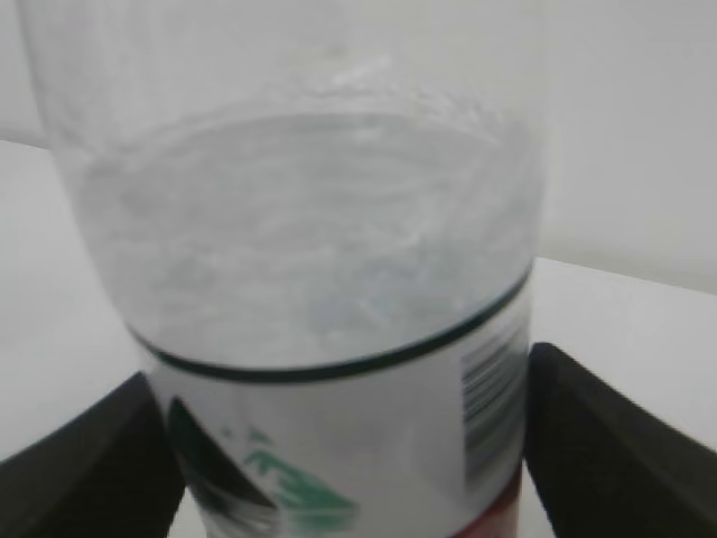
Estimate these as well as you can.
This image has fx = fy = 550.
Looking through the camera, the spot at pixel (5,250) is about 36.8 cm away.
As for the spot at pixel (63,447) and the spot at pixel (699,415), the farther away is the spot at pixel (699,415).
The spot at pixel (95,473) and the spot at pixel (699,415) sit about 19.9 cm from each other.
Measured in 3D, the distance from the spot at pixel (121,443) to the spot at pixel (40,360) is 22.3 cm.
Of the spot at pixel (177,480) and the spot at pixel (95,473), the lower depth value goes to the spot at pixel (95,473).
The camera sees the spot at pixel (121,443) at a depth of 7.8 cm.
